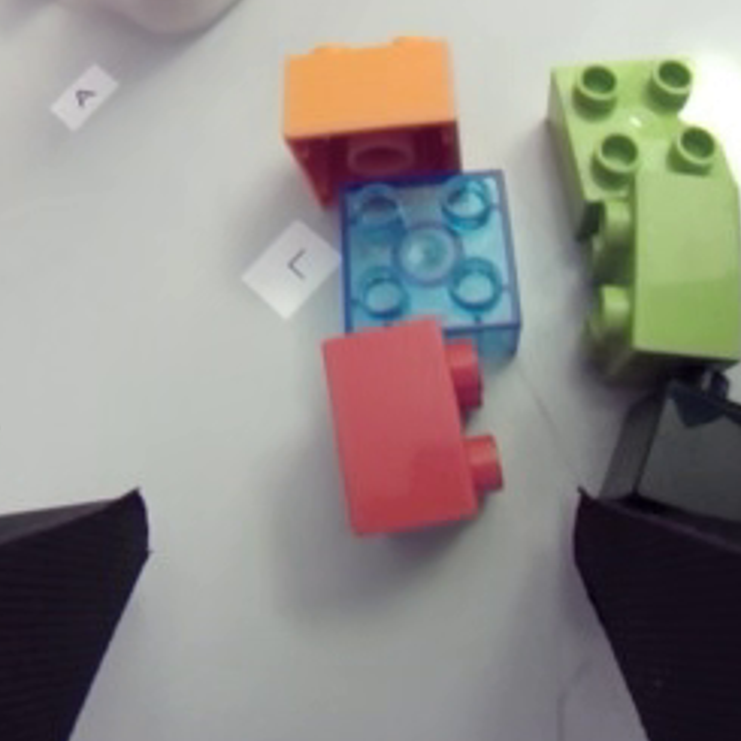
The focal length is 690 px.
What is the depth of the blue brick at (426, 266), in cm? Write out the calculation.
Physical span ≈ 3.1 cm
Edge pixels: (343, 266), (512, 266)
Span in pixels = 512 - 343 = 169 px
Distance = focal length × physical span / span in pixels = 690 × 3.1 / 169 = 12.7 cm
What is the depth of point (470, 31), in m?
0.155
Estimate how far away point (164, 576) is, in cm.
13.4
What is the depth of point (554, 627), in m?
0.119
